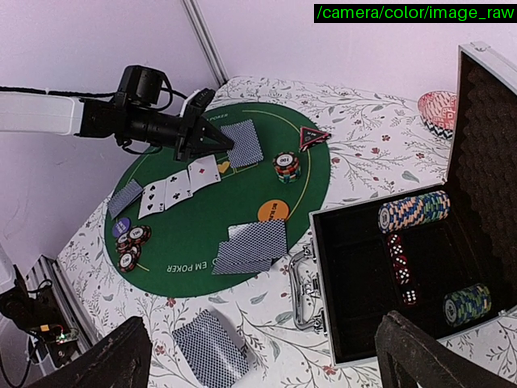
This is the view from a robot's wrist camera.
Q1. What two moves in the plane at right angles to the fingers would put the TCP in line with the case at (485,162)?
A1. right 24.3 centimetres, up 2.0 centimetres

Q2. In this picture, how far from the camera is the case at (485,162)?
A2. 22.8 centimetres

